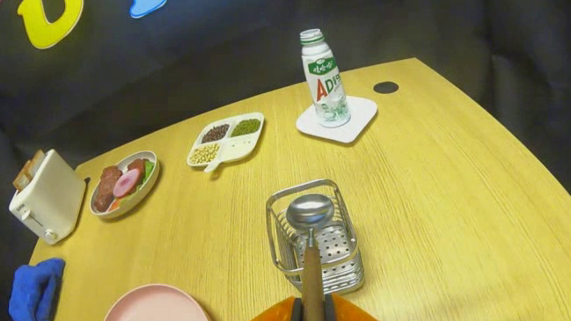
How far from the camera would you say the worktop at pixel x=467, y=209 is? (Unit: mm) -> 274 mm
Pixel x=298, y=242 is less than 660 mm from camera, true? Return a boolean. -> true
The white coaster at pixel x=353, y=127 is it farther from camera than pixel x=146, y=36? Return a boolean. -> false
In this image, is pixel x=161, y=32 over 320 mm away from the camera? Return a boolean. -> true
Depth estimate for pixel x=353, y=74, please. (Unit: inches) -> 27.8 in
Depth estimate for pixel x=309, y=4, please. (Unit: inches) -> 24.0 in
